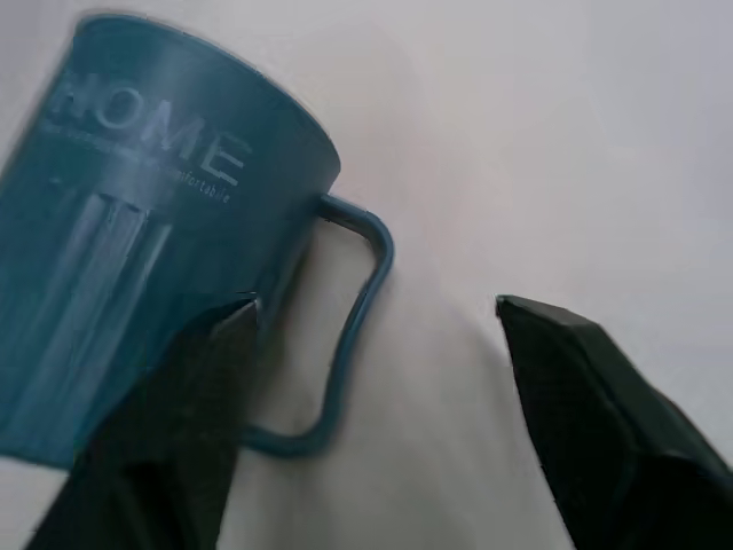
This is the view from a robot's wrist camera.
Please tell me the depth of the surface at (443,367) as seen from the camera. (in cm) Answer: Roughly 12.1 centimetres from the viewpoint.
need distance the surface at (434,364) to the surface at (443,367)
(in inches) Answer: That's roughly 0.1 inches.
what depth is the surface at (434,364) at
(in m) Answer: Somewhere near 0.122 metres.
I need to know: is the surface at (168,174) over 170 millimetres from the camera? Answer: no
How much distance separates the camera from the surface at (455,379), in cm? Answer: Approximately 11.9 centimetres.
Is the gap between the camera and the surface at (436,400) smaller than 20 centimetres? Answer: yes
